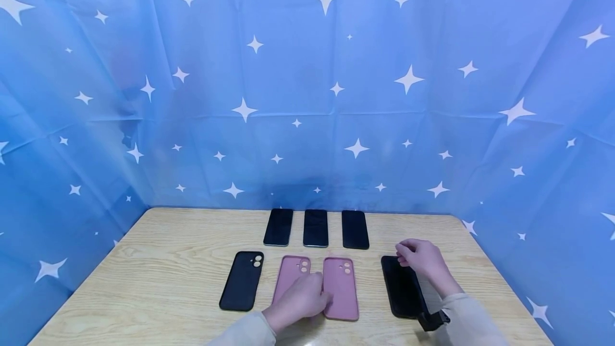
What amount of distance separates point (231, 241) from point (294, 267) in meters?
0.19

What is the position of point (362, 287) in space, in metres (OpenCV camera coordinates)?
(0.140, 0.291, 0.517)

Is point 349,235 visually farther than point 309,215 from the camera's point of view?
No

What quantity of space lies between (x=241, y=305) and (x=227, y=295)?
42 millimetres

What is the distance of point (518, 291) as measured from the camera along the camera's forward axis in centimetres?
50.4

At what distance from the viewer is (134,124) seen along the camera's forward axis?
1.929ft

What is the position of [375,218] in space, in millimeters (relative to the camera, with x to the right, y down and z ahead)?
(231, 156, 699)

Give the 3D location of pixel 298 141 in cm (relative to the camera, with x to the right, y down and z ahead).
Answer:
(-0.6, -9.2, 58.9)

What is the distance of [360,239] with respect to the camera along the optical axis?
624 mm

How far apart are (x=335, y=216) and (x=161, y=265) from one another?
0.49m

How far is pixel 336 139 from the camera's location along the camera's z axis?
59.0cm

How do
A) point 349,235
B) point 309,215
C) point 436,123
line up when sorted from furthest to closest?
point 309,215
point 349,235
point 436,123

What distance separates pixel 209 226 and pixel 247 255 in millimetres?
168

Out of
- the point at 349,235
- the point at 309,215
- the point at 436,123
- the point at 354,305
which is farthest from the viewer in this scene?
the point at 309,215

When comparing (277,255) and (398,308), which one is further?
(277,255)

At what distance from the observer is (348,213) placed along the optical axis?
71.3 centimetres

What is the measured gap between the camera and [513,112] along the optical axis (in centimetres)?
47.9

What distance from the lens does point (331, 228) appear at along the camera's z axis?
0.66 metres

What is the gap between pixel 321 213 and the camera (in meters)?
0.71

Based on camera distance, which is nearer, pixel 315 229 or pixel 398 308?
pixel 398 308

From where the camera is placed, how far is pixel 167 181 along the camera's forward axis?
68.2 cm

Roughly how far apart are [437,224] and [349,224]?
0.855 feet

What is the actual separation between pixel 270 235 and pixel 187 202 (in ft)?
1.01
